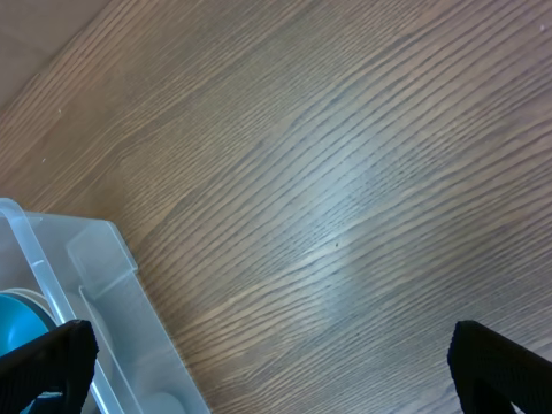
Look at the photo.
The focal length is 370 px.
Which object lies further away from the lens, point column 28, row 190 or point column 413, row 130?

point column 28, row 190

Say the depth of point column 321, row 31. Report lengths in inches.

14.5 inches

Let me check the distance from point column 28, row 190 to point column 413, row 130. Report lengths in inches.

18.3 inches

Can you tell if point column 385, row 209 is closer to the camera than point column 99, row 186?

yep

Tell me the distance between the camera and point column 99, row 178. Report lengths in inches.

17.3 inches

How much distance separates the camera from point column 375, row 312, in inches?

13.9 inches

What's the distance between point column 321, row 31 and point column 99, row 186, in inches?

12.0 inches

